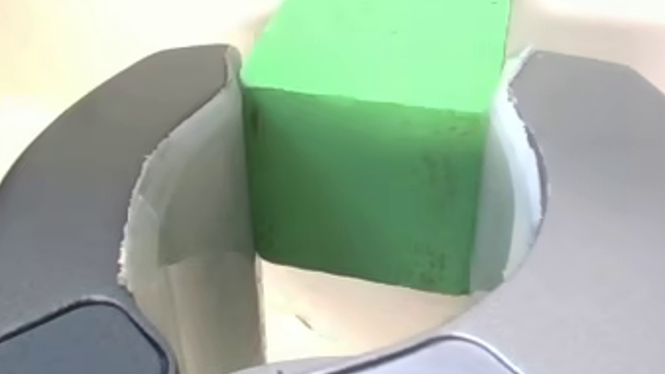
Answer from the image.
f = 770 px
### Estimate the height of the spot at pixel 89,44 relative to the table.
About 0.0 centimeters.

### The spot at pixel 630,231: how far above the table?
About 8.7 centimeters.

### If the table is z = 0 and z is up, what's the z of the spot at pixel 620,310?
About 9.7 centimeters.

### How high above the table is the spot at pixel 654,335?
About 9.9 centimeters.

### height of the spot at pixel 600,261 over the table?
About 9.2 centimeters.

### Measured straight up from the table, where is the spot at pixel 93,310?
About 10.6 centimeters.

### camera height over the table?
About 14.7 centimeters.

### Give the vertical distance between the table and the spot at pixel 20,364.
About 11.3 centimeters.

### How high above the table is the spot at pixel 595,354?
About 10.3 centimeters.

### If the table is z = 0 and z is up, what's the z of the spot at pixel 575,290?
About 9.6 centimeters.

